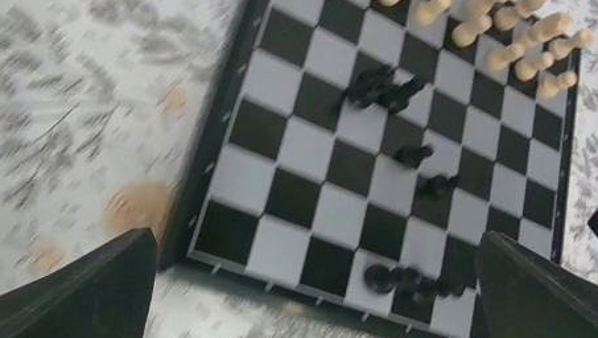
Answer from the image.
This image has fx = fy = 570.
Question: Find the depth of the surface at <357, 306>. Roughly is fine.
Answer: 33 centimetres.

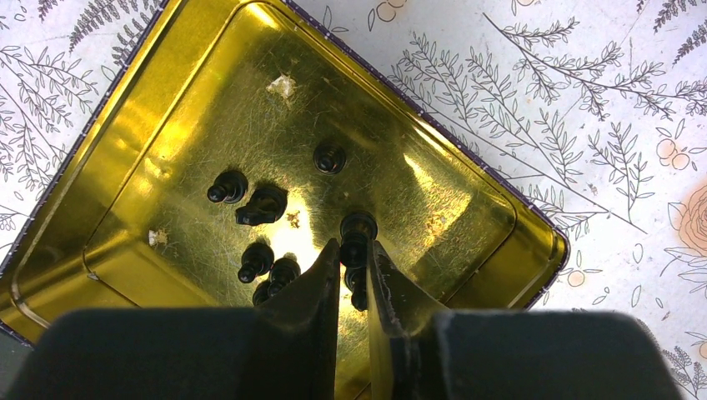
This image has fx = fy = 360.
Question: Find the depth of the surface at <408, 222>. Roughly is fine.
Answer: 18 centimetres.

